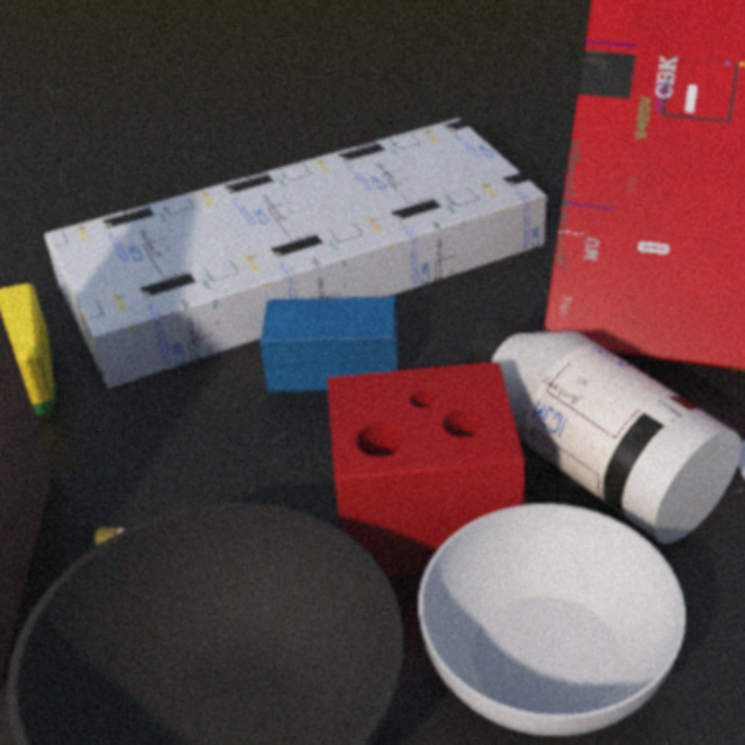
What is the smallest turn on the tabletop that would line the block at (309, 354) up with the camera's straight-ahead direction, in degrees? 86°
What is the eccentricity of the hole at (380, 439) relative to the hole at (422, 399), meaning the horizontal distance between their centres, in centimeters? 2.7 centimeters
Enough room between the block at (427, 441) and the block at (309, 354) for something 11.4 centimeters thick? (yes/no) No
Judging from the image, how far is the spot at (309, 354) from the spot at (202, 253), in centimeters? 9.0 centimeters
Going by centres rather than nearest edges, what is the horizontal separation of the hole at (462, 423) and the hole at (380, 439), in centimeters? 3.2 centimeters
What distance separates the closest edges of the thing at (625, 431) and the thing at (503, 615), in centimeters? 1.9 centimeters
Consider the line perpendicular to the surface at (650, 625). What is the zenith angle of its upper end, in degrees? 53°
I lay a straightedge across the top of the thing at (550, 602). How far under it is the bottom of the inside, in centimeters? 3.1 centimeters
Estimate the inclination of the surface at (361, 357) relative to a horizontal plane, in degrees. 90°
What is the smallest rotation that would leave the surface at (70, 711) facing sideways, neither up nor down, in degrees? 35°
